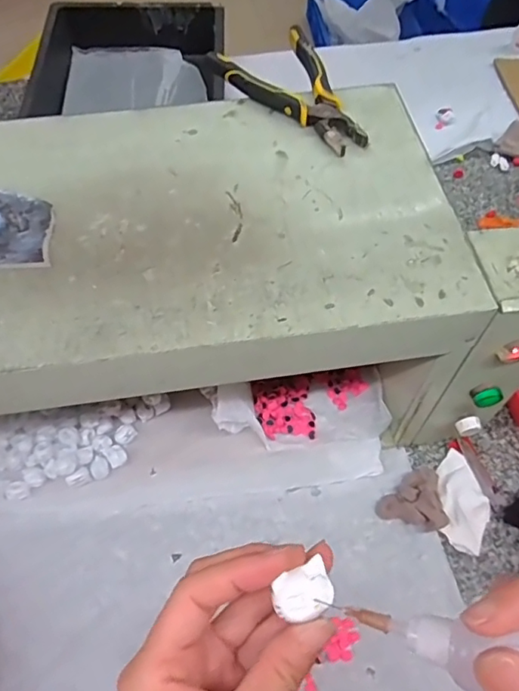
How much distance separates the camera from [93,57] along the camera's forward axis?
107.2 centimetres

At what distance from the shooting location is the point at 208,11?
103.4cm

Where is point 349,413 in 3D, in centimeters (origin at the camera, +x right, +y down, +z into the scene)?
(11.0, 8.4, 66.0)

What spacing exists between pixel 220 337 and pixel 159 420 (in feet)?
0.949

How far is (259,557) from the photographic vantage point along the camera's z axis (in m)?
0.219

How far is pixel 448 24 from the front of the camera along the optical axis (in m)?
2.366

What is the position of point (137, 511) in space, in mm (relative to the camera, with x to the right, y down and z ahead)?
(-138, 190, 611)

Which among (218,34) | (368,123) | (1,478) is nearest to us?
(368,123)

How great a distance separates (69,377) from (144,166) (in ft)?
0.714

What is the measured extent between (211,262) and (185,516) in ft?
1.047

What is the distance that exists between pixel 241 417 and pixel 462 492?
27.3cm

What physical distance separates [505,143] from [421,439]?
60.1 cm

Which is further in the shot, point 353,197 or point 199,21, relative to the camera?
point 199,21

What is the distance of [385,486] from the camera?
64.0 cm

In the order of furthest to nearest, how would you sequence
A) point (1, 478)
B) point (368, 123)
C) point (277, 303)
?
point (1, 478)
point (368, 123)
point (277, 303)

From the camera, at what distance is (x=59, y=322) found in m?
0.407

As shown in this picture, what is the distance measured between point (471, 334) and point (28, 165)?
420mm

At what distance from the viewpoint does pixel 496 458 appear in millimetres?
662

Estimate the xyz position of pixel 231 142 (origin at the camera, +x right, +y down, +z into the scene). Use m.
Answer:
(-0.027, -0.194, 0.521)

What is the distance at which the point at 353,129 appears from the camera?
1.695ft

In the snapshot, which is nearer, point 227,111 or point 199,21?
point 227,111

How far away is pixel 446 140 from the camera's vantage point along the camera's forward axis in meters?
0.962

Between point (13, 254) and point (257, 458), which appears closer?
point (13, 254)
